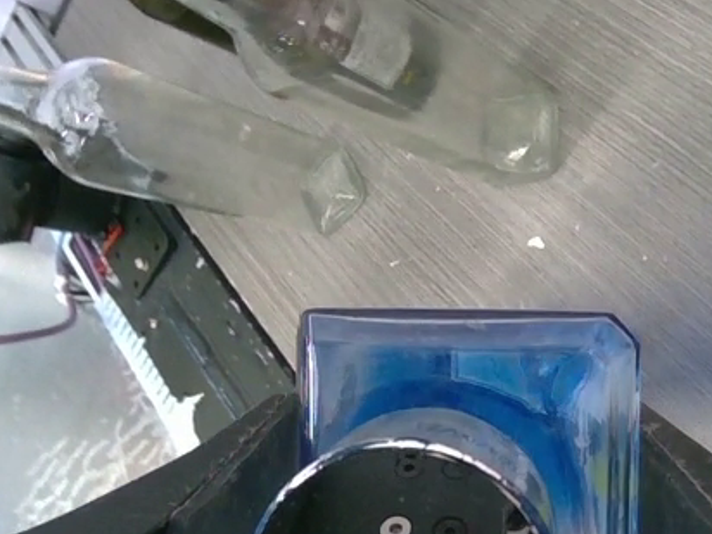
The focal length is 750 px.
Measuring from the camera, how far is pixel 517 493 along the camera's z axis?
0.09 metres

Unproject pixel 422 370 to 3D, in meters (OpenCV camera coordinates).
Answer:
(0.012, 0.018, 0.127)

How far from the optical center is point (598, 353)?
0.12 meters

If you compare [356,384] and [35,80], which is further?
[35,80]

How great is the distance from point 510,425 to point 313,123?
47.6cm

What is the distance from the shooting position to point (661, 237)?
0.39 metres

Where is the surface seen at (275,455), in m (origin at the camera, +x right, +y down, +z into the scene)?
(-0.013, 0.032, 0.127)

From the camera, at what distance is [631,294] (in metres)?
0.39

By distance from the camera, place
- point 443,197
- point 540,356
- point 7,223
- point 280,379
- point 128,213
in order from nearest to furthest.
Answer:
point 540,356
point 443,197
point 280,379
point 7,223
point 128,213

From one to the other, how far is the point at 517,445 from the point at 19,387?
78.5cm

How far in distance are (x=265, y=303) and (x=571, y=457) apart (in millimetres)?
476

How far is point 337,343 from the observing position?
0.423ft

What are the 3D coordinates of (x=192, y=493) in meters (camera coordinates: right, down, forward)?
(-0.020, 0.029, 0.097)

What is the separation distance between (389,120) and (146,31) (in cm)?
44.8

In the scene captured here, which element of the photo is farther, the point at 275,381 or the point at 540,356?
the point at 275,381

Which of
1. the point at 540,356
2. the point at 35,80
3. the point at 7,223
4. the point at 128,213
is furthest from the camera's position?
the point at 128,213

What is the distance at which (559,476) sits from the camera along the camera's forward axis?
118 mm

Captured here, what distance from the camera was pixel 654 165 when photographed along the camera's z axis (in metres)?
0.40

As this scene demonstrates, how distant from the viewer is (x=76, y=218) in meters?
0.69

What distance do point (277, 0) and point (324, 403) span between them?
211 millimetres

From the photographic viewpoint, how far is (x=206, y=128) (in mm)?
447

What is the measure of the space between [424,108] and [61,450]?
54.8 centimetres

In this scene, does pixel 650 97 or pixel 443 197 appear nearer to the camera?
pixel 650 97
